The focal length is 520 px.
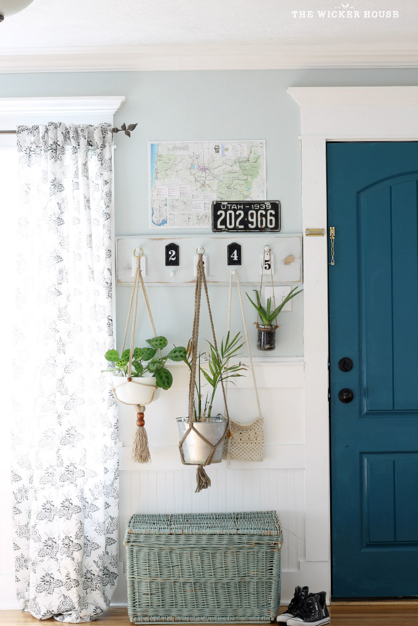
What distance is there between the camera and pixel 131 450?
2.34 meters

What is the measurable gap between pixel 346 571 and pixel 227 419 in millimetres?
922

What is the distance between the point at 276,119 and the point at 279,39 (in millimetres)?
339

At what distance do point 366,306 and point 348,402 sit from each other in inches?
18.3

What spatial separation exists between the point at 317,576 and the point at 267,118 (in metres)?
2.16

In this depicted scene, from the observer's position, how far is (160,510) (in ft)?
8.09

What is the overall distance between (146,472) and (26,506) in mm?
555

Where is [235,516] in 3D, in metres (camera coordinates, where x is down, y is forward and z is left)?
(0.93, 2.40, -0.12)

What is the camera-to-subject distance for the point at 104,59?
2.45 m

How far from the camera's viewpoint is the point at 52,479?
2344 millimetres

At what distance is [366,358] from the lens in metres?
2.48

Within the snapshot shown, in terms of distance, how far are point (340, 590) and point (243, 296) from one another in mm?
1452

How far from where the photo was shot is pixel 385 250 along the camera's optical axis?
8.13 ft

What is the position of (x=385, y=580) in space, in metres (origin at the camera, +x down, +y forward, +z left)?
(1.26, 2.46, -0.83)

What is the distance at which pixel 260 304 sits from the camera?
244cm

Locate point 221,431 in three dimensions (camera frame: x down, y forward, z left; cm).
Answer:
(52, 228, -5)

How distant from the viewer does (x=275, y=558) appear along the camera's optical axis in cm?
222

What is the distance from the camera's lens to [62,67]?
247 cm
